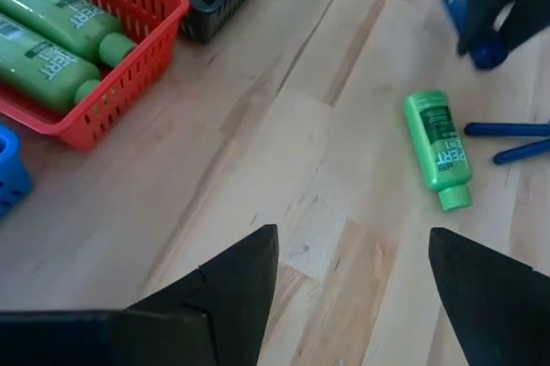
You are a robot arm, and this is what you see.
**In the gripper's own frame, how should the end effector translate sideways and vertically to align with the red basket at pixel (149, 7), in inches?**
To line the gripper up with the red basket at pixel (149, 7) in its own frame, it should move 5.0in to the left and 3.4in up.

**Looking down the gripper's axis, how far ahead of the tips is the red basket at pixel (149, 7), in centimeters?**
The axial distance from the jaws to the red basket at pixel (149, 7) is 15.4cm.

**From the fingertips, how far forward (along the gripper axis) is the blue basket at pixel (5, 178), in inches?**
Looking down the gripper's axis, the fingertips are behind the blue basket at pixel (5, 178) by 2.5in.

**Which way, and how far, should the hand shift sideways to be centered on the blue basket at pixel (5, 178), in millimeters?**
Laterally, the blue basket at pixel (5, 178) lies away from the gripper tips by 169mm to the left.

